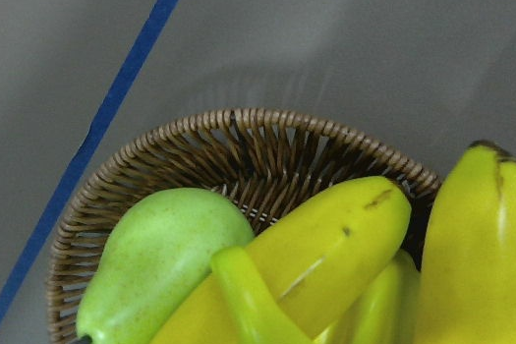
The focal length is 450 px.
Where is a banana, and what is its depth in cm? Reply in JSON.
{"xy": [322, 253], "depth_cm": 16.3}
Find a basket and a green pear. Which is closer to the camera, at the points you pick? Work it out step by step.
Basket: pixel (263, 158), depth ≈ 22.3 cm
Green pear: pixel (161, 247), depth ≈ 18.9 cm
Comparison: 18.9 < 22.3
Closer: green pear
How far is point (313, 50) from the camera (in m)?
0.22
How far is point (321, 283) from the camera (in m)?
0.16
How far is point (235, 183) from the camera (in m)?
0.24
